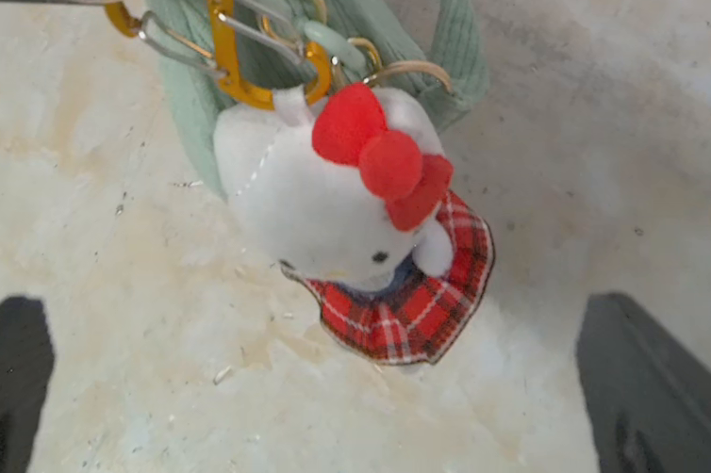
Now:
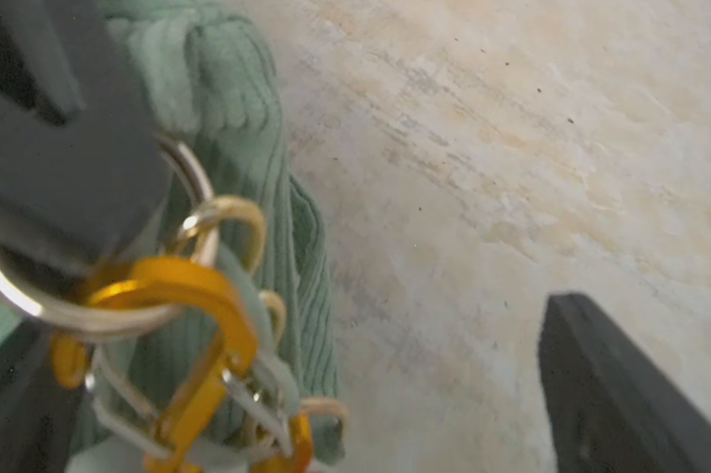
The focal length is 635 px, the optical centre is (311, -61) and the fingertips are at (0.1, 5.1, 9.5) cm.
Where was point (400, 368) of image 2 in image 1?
[584, 98]
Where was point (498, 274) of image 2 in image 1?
out of view
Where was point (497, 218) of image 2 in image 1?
out of view
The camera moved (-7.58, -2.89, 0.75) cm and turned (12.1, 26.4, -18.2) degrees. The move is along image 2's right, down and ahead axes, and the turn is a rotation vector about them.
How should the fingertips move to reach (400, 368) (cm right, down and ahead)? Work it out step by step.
Match in image 1: (584, 98)
Lens distortion: small
With the camera's turn undone = (584, 98) rotated by (-12.1, -26.4, 18.2) degrees = (204, 269)
Parallax in x = 204 - 400 = -196 px
Pixels from centre = 204 - 311 = -107 px
Depth = (focal length · move right - pixels from centre · move ahead) / parallax = (635 · (-7.58) - (-107) · 0.75) / (-196) = (-4813.3 - (-80.25)) / (-196) = -4733.05 / (-196) = 24.1 cm
Right of the camera ≈ 3.4 cm
Down from the camera ≈ 15.2 cm
From the fingertips = (right, down, depth) - fingertips = (3.4, 15.2, 24.1) - (0.1, 5.1, 9.5) = (3.3, 10.1, 14.6) cm
Would the fingertips close on that exact spot? no
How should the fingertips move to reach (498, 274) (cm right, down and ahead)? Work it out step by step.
Match in image 1: out of view, so can't triangulate
Depth ≈ 28.4 cm
Right of the camera ≈ 8.3 cm
Down from the camera ≈ 13.9 cm
From the fingertips = (right, down, depth) - fingertips = (8.3, 13.9, 28.4) - (0.1, 5.1, 9.5) = (8.2, 8.8, 18.9) cm
Would the fingertips close on that exact spot? no
